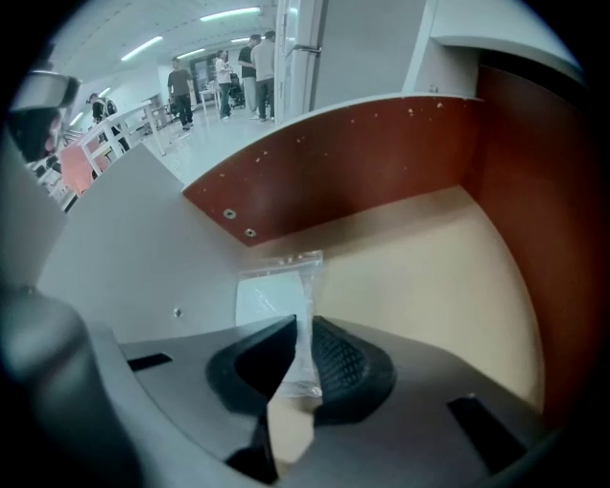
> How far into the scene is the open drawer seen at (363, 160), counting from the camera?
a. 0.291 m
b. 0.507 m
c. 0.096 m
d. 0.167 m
c
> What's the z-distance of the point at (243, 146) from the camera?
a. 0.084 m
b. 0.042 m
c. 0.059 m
a
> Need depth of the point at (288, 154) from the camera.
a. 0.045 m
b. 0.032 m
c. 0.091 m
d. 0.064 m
c
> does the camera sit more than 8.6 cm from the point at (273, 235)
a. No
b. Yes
b
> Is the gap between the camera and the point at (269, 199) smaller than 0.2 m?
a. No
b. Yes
b
